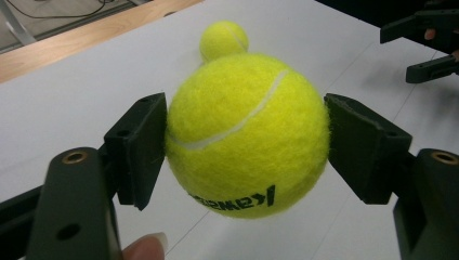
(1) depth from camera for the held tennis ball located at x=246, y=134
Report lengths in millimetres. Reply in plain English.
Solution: The held tennis ball located at x=246, y=134 sits 81 millimetres from the camera.
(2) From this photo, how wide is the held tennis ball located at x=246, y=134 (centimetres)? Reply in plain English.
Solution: The held tennis ball located at x=246, y=134 is roughly 6.7 centimetres across.
